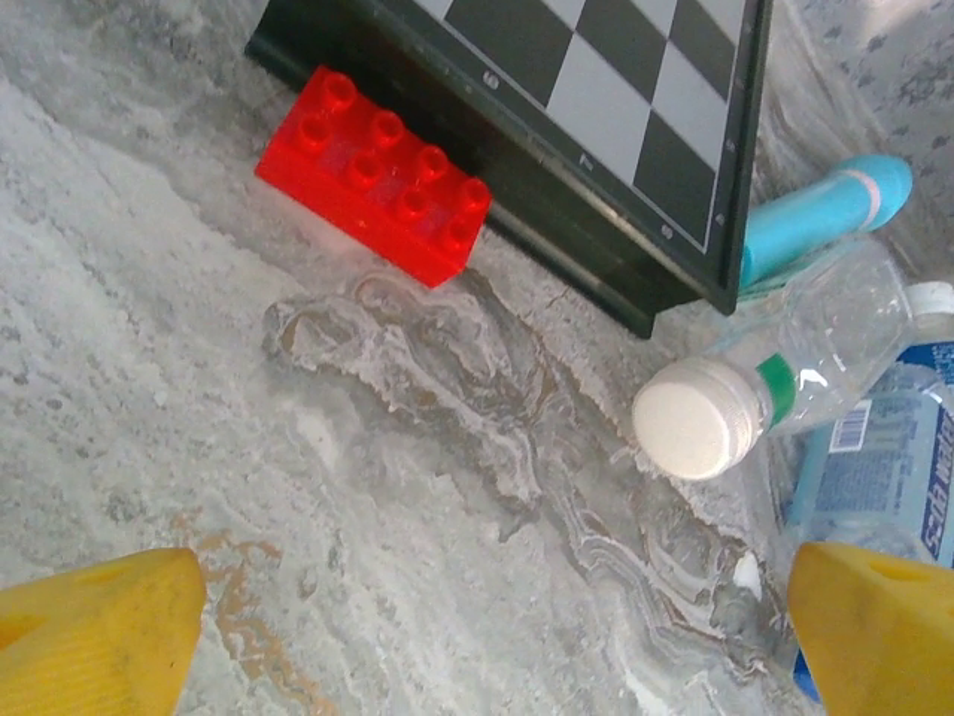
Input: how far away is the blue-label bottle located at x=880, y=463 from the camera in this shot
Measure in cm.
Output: Looking through the camera, the blue-label bottle located at x=880, y=463 is about 25.8 cm away.
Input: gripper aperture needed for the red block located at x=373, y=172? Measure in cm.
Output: Measured across, the red block located at x=373, y=172 comes to 3.6 cm.
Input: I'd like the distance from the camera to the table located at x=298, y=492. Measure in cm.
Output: Seen from the camera, the table located at x=298, y=492 lies at a depth of 15.4 cm.
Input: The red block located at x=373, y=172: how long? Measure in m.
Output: The span of the red block located at x=373, y=172 along its longest direction is 0.061 m.
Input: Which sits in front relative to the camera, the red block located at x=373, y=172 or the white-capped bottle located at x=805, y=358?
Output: The red block located at x=373, y=172 and the white-capped bottle located at x=805, y=358 differ in depth, and the closer of them is the red block.
